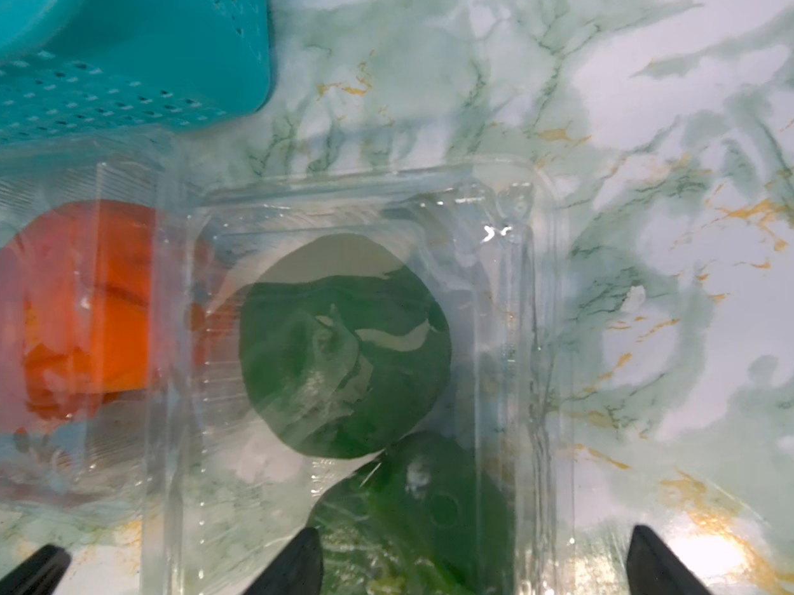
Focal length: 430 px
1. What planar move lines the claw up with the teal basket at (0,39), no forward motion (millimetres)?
123 left; 97 up
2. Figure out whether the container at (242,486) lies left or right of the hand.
left
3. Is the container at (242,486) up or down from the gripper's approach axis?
down
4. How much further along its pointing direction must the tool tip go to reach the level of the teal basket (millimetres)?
66
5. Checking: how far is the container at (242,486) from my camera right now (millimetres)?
202
